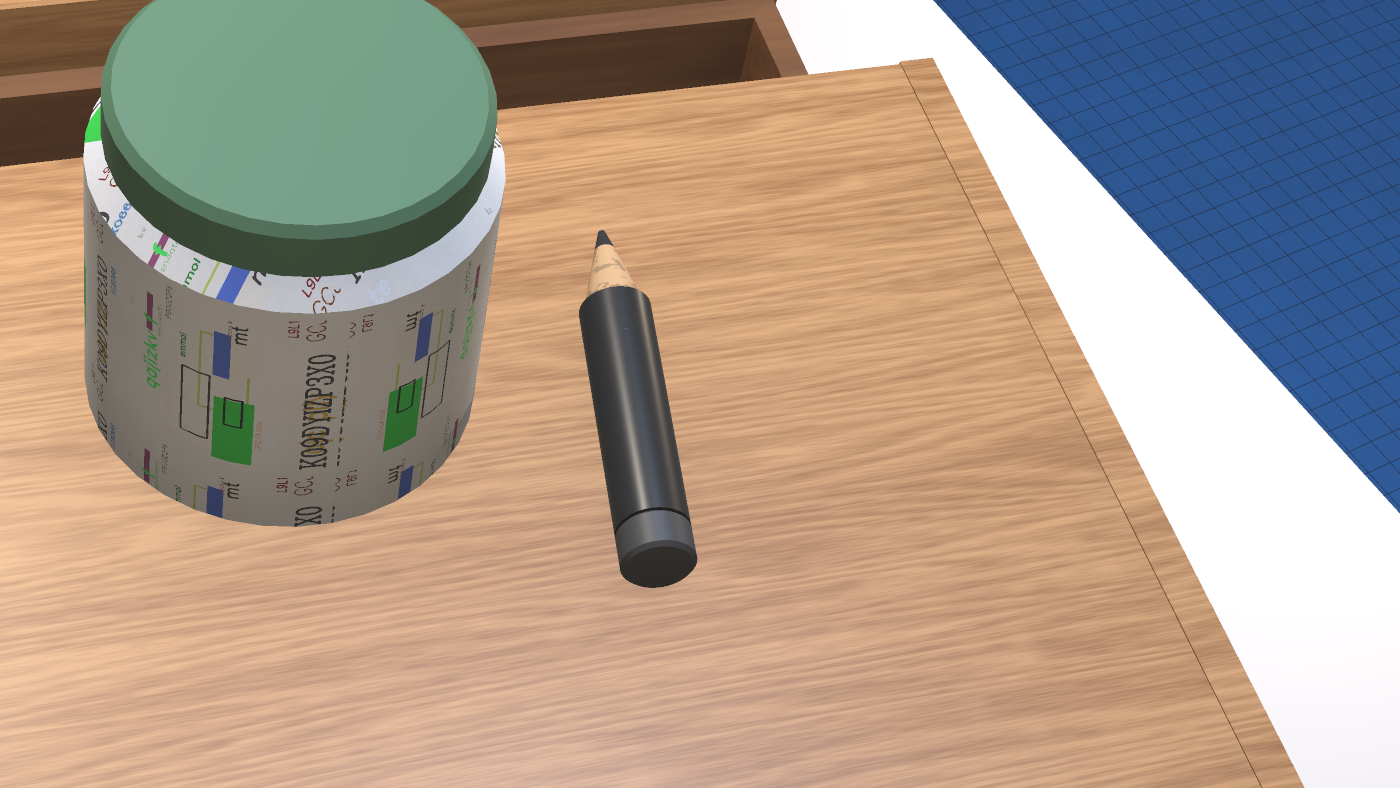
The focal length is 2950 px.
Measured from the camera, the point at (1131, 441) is 51.3 inches away.
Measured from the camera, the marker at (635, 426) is 26.1 inches away.
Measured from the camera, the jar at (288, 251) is 22.9 inches away.
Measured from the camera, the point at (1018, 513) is 27.1 inches away.
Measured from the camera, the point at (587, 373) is 27.3 inches away.
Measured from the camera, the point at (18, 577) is 24.9 inches away.
